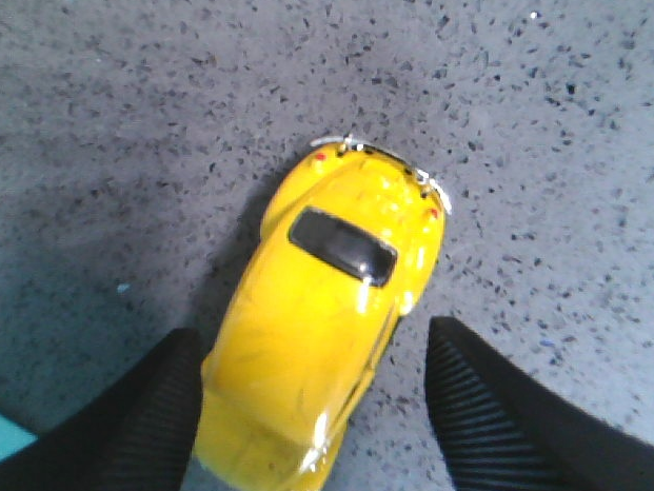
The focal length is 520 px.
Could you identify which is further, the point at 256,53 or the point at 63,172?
the point at 63,172

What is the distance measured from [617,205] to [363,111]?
0.237 ft

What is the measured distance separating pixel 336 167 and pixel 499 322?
2.60 inches

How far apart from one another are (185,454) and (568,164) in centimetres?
11.6

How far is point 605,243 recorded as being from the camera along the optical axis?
0.14 meters

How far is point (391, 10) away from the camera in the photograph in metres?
0.14

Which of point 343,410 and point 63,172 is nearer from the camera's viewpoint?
point 343,410

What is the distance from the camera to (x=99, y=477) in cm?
6.7

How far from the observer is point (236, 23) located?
0.485 ft

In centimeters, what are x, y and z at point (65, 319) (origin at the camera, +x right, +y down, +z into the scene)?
(-9.0, 2.5, 18.0)

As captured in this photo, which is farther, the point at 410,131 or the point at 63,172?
the point at 63,172

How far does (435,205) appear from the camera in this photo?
0.13 metres

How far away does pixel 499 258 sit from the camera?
0.15 metres

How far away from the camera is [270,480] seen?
0.14 metres

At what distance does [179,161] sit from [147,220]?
0.02 meters

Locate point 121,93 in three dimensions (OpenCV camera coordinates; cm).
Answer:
(-6.4, -4.7, 15.9)

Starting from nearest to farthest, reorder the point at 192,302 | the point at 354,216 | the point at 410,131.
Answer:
the point at 354,216, the point at 410,131, the point at 192,302

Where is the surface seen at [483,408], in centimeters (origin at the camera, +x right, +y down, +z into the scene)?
(2.6, 2.6, 8.6)

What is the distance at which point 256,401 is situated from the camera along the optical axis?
125 millimetres

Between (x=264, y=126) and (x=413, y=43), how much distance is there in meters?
0.05

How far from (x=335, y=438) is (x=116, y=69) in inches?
5.01

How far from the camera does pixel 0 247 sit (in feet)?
0.59

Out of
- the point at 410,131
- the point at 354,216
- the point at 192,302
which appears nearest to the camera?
the point at 354,216
